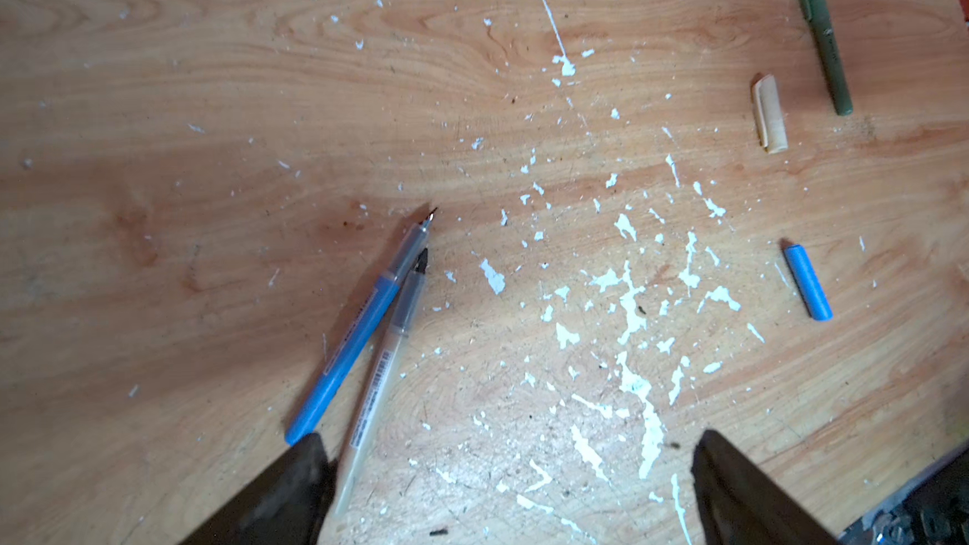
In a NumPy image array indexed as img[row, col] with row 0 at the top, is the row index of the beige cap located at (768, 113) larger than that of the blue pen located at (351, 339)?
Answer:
No
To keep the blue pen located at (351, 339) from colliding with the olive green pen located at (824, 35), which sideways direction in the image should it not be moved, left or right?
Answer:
Right
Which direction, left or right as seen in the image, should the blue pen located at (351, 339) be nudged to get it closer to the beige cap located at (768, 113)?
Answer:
Right
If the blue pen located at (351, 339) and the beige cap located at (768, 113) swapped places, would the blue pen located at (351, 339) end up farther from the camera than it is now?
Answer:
Yes
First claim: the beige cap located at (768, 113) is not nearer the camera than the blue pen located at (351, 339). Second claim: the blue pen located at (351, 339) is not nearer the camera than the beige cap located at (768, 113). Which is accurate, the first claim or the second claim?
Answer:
The first claim
